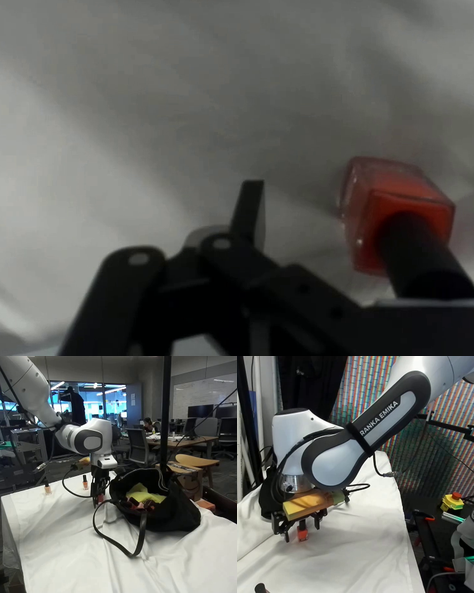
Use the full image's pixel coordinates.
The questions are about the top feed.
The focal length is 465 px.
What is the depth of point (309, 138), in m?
0.17
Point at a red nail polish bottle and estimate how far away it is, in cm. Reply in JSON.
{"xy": [392, 205], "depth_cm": 13.7}
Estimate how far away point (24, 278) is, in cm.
18.7
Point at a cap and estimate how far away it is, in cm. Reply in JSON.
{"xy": [427, 265], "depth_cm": 11.4}
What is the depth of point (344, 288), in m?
0.18
